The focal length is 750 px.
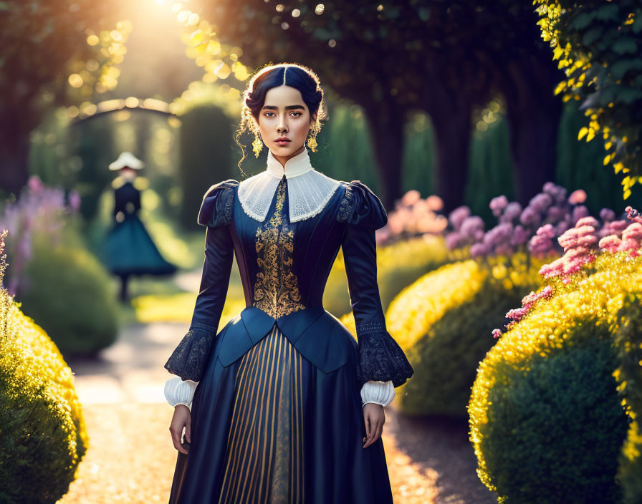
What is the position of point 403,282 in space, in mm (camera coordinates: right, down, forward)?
(956, 352, 8617)

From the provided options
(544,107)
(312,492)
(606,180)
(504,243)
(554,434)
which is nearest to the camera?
(312,492)

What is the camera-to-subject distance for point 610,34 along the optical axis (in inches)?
124

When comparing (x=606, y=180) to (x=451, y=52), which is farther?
(x=606, y=180)

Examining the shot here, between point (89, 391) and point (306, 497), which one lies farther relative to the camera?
point (89, 391)

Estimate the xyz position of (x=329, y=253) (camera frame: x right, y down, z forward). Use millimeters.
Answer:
(37, 7, 3092)

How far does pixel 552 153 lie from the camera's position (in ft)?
25.2

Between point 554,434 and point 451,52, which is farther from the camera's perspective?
point 451,52

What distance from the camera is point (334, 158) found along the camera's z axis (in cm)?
1942

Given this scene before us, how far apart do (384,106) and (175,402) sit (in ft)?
26.4

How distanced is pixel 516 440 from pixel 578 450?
28cm

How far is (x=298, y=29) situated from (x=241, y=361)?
17.0 ft

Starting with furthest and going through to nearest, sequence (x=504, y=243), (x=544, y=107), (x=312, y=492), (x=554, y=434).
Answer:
(x=544, y=107) > (x=504, y=243) > (x=554, y=434) > (x=312, y=492)

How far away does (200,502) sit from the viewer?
9.64 feet

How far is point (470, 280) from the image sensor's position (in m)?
6.34

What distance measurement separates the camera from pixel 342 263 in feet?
31.0

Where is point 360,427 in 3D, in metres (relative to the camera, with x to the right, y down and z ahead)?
(0.16, 0.70, 2.97)

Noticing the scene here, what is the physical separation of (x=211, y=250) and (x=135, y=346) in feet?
24.0

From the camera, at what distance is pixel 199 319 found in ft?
10.1

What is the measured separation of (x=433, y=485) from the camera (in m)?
5.18

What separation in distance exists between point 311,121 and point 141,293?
43.4ft

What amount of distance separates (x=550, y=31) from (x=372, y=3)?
11.6 feet

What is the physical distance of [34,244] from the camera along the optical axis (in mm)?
8844
